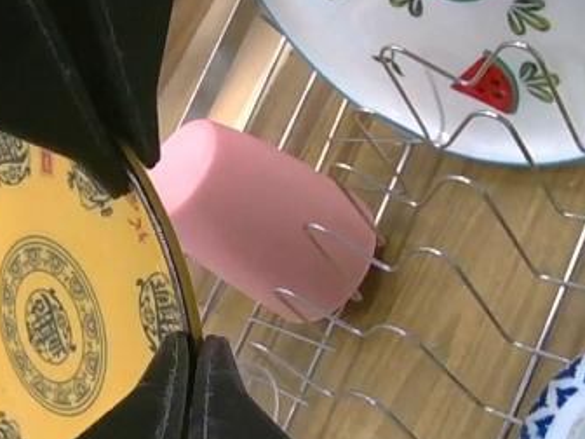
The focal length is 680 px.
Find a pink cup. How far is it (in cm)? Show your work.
Location: (242, 201)
Opposite edges: (223, 279), (295, 158)
Apparent size = sqrt((295 - 223)**2 + (279 - 158)**2) = 141 px
Real size ~ 6.9 cm
Depth = focal length * real size / apparent size = 680 * 6.9 / 141 = 33.3 cm
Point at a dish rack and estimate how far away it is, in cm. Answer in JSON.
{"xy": [509, 270], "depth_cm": 32.9}
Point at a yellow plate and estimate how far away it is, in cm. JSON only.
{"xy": [37, 288], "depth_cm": 20.6}
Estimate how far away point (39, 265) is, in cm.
20.3
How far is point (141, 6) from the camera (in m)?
0.116
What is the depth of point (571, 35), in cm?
26.6
